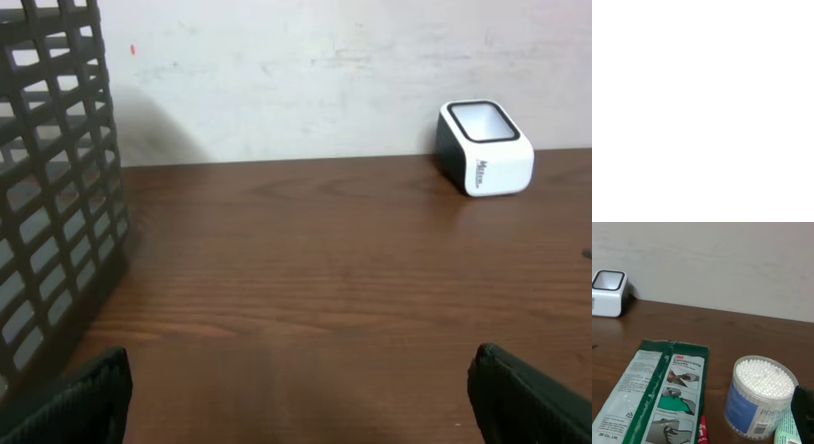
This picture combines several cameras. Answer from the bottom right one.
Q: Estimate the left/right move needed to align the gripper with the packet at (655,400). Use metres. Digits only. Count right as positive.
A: -0.044
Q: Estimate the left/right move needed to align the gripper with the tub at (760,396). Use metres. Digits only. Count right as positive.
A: 0.084
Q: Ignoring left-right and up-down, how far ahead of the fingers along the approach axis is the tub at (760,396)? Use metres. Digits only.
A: 0.106
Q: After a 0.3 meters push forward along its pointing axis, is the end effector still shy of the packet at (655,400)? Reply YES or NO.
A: NO
